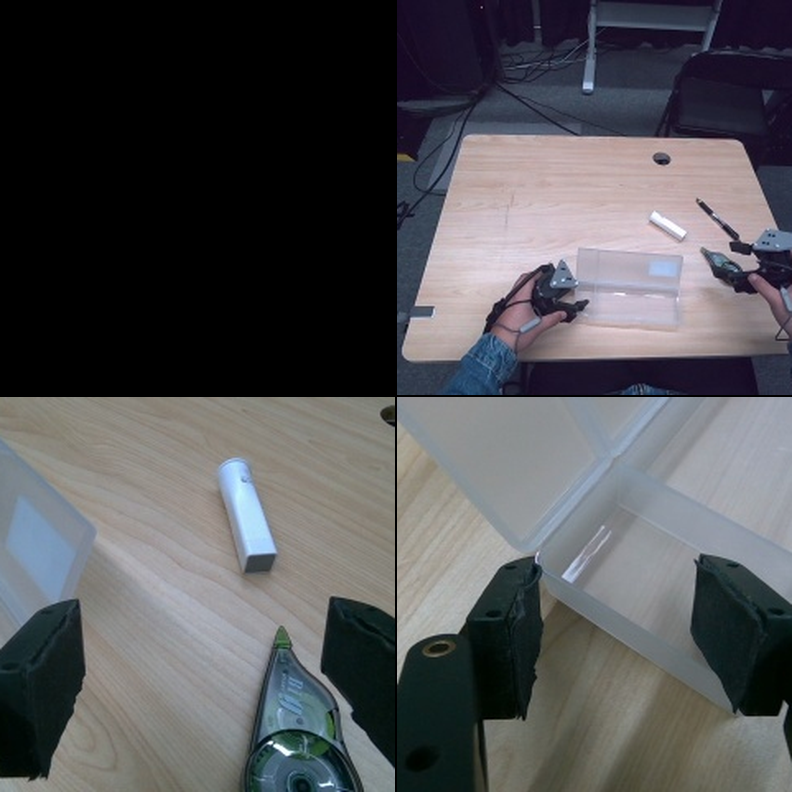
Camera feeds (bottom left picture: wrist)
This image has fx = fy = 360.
Farther one, the point at (x=293, y=451) or the correction tape located at (x=295, y=735)?

The point at (x=293, y=451).

Depth to the point at (x=393, y=537), please. Report lengths in centimeters.

About 26.1 cm.

Say the depth of the point at (x=94, y=522). Report lengths in centimeters.

About 25.5 cm.

Depth reading at the point at (x=176, y=478)? Report lengths in centimeters.

About 28.8 cm.

What distance is the point at (x=145, y=741) from the camera at? Report lengths in centimeters.

About 17.0 cm.

Is the point at (x=364, y=685) nearer to the camera than the point at (x=84, y=761), or the other way round?

The point at (x=364, y=685).

